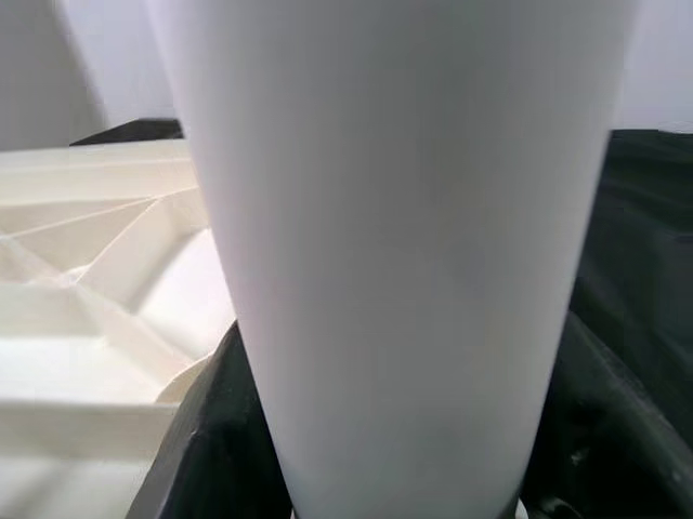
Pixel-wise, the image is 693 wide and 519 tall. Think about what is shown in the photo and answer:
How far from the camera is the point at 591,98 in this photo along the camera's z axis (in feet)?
0.147

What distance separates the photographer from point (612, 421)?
5.6cm

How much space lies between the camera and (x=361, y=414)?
0.053 m

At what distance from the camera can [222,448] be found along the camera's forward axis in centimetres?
5.5

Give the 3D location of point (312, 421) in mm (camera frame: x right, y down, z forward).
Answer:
(-4, 21, 55)

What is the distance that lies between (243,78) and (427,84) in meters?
0.017

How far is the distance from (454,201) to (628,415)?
0.038 m

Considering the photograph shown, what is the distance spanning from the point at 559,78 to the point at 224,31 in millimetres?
32

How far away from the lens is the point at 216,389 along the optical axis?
0.061 meters

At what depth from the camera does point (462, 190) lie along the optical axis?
0.045m

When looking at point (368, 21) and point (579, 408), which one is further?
point (579, 408)

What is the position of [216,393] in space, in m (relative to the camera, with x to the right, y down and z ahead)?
(-0.018, 0.019, 0.060)

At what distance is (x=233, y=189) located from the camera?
48 millimetres

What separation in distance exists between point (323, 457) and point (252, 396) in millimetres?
12

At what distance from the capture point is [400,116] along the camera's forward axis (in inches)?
1.60

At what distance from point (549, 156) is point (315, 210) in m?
0.026

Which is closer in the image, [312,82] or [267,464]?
[312,82]

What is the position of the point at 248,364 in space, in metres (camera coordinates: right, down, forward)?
(-0.014, 0.016, 0.064)

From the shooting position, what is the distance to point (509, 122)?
0.141 feet

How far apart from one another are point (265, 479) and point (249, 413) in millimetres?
10
